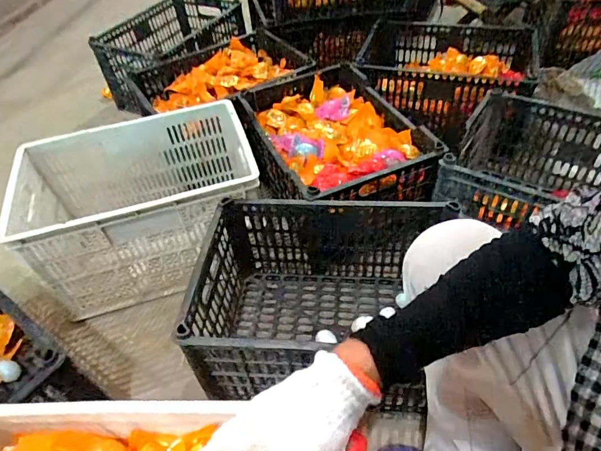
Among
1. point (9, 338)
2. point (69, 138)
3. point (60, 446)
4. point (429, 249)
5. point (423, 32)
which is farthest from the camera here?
point (423, 32)

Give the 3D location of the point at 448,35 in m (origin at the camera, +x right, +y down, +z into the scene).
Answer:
(0.436, -0.557, 1.281)

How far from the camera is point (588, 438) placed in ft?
1.135

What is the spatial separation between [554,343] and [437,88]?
84.1cm

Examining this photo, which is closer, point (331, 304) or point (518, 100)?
point (331, 304)

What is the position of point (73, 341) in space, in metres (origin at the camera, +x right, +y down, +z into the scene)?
(-0.475, 0.243, 0.891)

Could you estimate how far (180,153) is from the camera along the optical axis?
3.494 feet

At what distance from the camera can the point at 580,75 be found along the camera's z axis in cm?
137.0

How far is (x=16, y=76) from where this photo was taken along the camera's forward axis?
80.20 inches

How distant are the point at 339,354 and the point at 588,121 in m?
0.858

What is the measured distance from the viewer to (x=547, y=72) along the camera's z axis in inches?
41.00

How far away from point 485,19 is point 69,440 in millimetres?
1583

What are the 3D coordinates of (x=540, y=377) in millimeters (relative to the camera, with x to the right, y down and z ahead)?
(218, 138, 375)

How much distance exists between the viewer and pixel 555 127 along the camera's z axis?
3.081 feet

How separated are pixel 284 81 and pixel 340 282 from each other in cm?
55.6

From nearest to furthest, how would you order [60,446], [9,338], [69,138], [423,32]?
[60,446]
[9,338]
[69,138]
[423,32]

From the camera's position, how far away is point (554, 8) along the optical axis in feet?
4.348

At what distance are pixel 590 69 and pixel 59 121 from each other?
1.775 m

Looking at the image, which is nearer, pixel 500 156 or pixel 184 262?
pixel 184 262

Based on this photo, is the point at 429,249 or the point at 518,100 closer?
the point at 429,249

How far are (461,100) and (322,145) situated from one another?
0.413 metres

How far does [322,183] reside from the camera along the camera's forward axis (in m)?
0.870

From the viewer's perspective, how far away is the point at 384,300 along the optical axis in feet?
2.917
